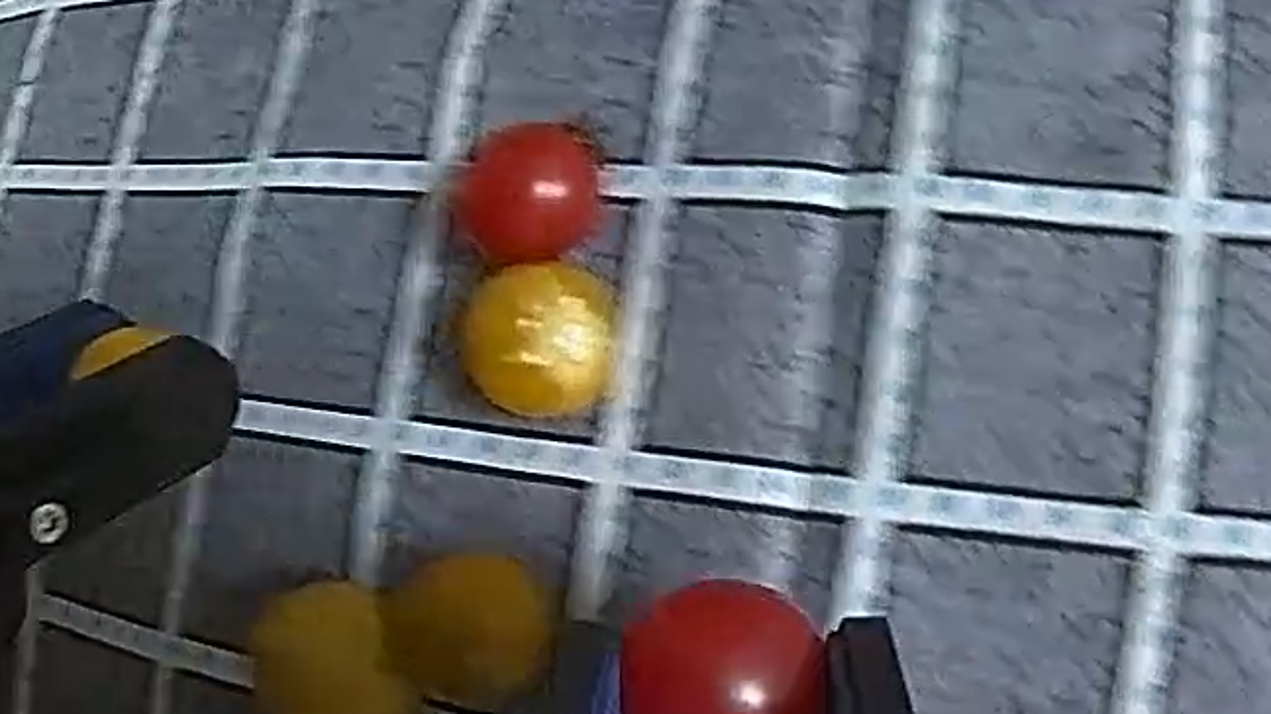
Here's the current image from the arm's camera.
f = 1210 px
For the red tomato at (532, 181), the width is 2.2 cm.
